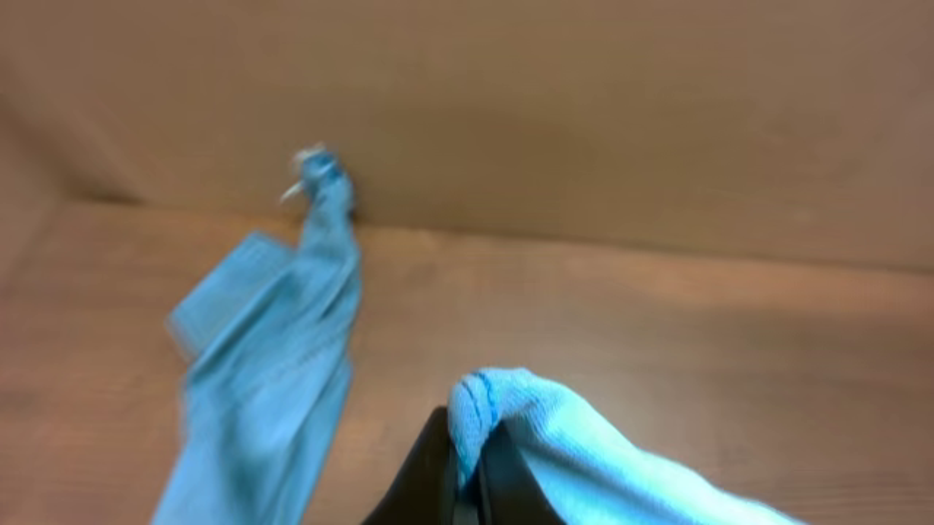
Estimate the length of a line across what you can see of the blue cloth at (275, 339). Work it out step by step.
Physical size ≈ 19.9 cm
Edge pixels: (174, 331), (345, 345)
Size in pixels = √((345 - 174)² + (345 - 331)²) = 172 px
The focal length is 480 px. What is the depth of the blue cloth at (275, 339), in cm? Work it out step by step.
Distance = focal length × physical size / size in pixels = 480 × 19.9 / 172 = 55.5 cm
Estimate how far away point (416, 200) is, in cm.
57.3
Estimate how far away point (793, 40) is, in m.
0.378
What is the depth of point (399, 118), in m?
0.469
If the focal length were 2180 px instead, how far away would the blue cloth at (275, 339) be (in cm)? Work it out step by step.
Distance = focal length × physical size / size in pixels = 2180 × 19.9 / 172 = 252.2 cm
